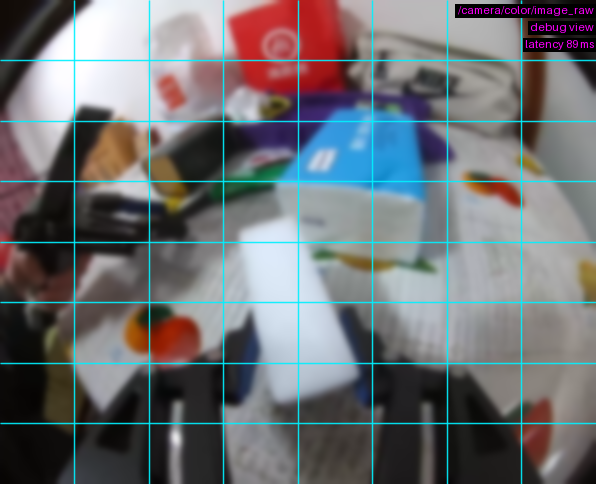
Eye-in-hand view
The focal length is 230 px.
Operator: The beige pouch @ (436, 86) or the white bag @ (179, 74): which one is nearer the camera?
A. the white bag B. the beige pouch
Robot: B
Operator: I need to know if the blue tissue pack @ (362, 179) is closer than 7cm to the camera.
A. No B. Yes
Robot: A
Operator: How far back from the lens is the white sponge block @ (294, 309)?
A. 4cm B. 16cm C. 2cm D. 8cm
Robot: D
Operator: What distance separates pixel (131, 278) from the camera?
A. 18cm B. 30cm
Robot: A
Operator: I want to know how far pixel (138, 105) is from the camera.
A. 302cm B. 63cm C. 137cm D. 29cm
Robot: B
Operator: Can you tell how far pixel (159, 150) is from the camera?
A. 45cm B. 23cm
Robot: B
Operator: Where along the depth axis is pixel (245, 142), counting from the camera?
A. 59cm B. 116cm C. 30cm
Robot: C
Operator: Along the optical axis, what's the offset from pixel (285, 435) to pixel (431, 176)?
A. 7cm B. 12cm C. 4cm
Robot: B
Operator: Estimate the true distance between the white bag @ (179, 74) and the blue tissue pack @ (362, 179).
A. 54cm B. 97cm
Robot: A
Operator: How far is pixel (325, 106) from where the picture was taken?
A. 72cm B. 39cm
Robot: B
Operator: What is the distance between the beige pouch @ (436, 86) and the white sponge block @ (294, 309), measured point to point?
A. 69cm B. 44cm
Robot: B
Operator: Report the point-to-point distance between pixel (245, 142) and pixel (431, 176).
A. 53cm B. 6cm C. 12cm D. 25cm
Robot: D
